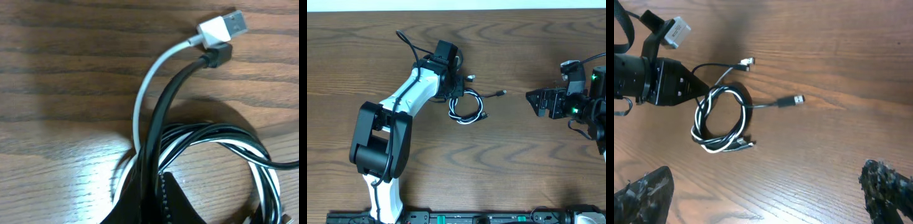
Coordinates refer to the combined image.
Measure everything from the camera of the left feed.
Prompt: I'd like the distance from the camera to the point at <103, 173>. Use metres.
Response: 0.122m

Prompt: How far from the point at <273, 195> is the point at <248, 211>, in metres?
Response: 0.031m

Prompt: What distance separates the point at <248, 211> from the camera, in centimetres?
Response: 15.1cm

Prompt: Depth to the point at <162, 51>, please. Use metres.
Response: 0.113m

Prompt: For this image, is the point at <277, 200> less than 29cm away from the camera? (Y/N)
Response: Y

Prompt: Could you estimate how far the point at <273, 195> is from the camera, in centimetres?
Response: 13.0cm

